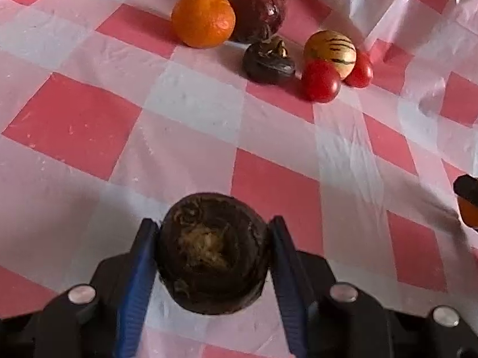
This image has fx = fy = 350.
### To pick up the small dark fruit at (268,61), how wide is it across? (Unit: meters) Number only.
0.037

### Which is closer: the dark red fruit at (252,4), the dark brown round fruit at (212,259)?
dark brown round fruit

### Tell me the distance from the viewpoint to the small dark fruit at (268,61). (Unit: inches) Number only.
9.7

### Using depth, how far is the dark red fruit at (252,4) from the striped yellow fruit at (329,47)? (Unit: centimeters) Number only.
7.5

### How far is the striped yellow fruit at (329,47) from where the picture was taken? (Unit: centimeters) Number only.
27.5

